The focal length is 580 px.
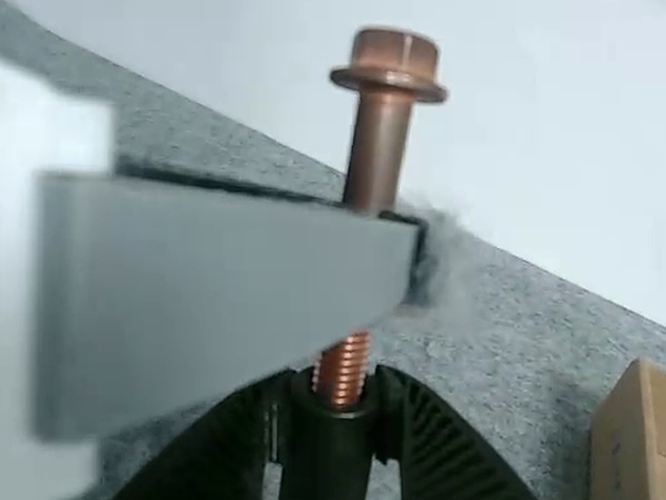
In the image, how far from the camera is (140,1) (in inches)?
21.68

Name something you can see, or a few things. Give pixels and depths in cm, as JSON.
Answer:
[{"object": "black sleeve", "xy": [323, 477], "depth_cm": 11.4}, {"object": "bolt", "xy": [381, 100], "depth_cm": 9.8}]

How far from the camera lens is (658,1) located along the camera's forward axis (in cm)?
35.8

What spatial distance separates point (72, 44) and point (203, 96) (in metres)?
0.158

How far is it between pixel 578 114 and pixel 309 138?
22.0 cm

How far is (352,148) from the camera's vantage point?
10.3cm

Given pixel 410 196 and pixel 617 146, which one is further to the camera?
pixel 410 196

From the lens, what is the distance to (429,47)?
97 mm

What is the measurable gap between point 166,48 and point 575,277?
1.349 feet

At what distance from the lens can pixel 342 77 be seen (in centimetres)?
10.0

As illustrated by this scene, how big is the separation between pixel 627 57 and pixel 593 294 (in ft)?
0.553

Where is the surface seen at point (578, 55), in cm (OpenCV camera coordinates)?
(16.4, -13.0, 38.9)

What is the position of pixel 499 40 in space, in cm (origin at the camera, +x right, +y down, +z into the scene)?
(11.6, -14.6, 41.1)

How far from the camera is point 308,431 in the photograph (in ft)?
0.364

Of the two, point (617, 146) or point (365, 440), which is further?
point (617, 146)

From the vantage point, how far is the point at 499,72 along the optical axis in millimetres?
418

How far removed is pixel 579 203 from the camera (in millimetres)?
421

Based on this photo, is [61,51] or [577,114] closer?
[577,114]
